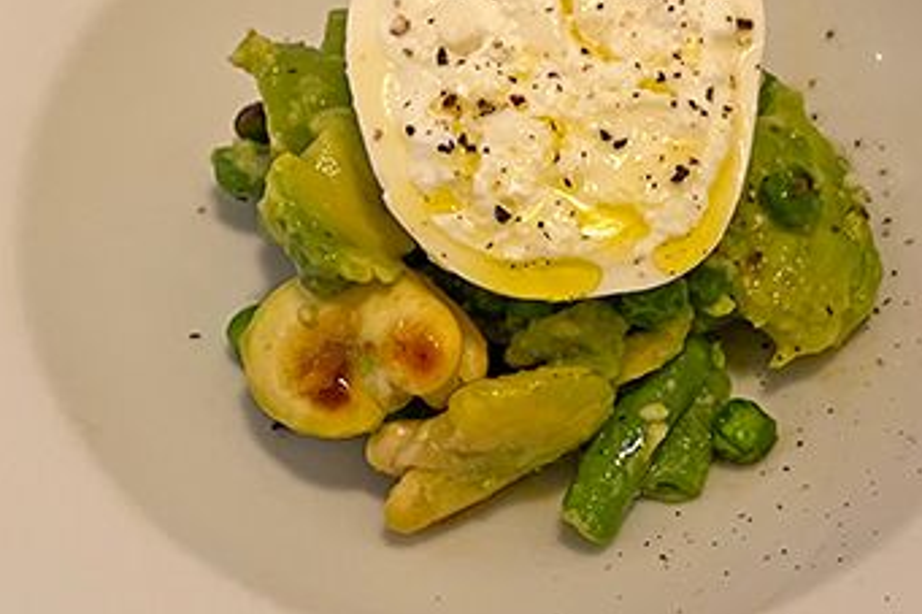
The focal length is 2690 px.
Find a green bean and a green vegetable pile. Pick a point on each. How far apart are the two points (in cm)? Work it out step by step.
Green bean: at (631, 442), depth ≈ 41.7 cm
Green vegetable pile: at (504, 352), depth ≈ 42.2 cm
Gap across the image ≈ 2.4 cm
Depth gap = 42.2 - 41.7 = 0.5 cm
Straight-line distance = √(gap across the image² + depth gap²) = √(2.4² + 0.5²) = 2.5 cm
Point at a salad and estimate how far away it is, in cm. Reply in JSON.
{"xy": [542, 187], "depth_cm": 39.9}
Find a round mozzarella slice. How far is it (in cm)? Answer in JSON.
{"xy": [561, 58], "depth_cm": 40.1}
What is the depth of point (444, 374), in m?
0.41
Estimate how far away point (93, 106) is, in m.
0.44
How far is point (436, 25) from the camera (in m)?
0.40
